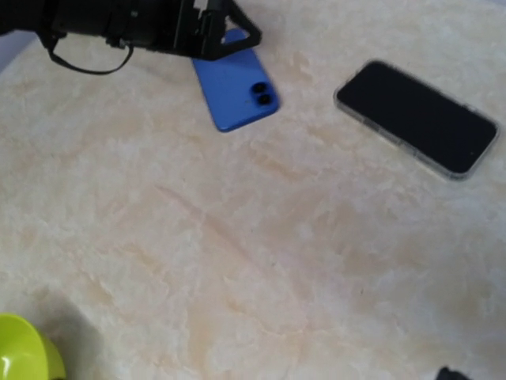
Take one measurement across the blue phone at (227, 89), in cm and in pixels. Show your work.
True size ≈ 7.0 cm
Opposite edges: (205, 97), (267, 75)
Size in the image = sqrt((267 - 205)^2 + (97 - 75)^2) = 66 px
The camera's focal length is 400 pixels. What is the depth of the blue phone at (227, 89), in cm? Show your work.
Distance from the camera = focal length * true size / size in the image = 400 * 7.0 / 66 = 42.4 cm
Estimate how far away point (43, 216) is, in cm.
41.1
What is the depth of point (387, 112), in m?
0.36
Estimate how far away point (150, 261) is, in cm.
35.4
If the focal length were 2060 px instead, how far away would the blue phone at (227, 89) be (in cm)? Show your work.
Distance from the camera = focal length * true size / size in the image = 2060 * 7.0 / 66 = 218.5 cm
